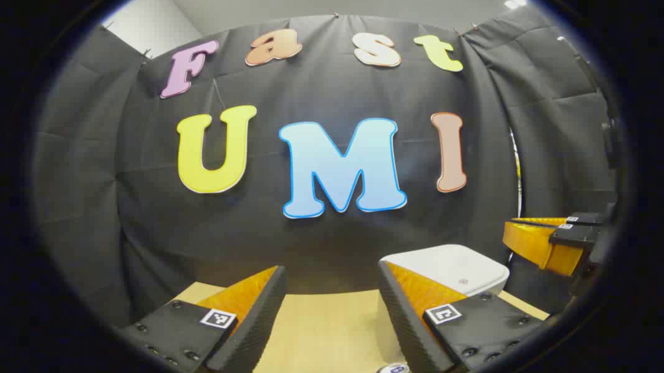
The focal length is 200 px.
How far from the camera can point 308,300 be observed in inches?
26.24

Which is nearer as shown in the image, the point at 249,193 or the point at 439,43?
the point at 249,193

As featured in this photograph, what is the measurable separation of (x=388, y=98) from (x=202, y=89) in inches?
33.62

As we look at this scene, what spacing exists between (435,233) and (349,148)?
512 millimetres

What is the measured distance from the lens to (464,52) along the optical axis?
72.3cm

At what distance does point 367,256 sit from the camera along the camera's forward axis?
0.686 metres

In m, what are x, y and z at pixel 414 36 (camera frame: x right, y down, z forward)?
(0.514, -1.025, 0.793)

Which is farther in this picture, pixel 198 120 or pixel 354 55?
pixel 354 55

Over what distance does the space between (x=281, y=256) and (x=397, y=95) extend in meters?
0.862

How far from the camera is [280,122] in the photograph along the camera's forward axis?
0.682 metres

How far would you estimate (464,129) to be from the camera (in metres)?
0.719

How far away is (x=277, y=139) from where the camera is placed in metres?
0.670

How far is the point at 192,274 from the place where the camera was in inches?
25.97

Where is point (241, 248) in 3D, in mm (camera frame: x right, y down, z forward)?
(-337, 272, 661)

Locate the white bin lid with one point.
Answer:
(459, 265)

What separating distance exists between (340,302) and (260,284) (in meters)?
0.683

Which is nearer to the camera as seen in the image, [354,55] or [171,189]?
[171,189]

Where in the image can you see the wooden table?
(328, 327)

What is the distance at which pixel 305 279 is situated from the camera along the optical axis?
682 millimetres
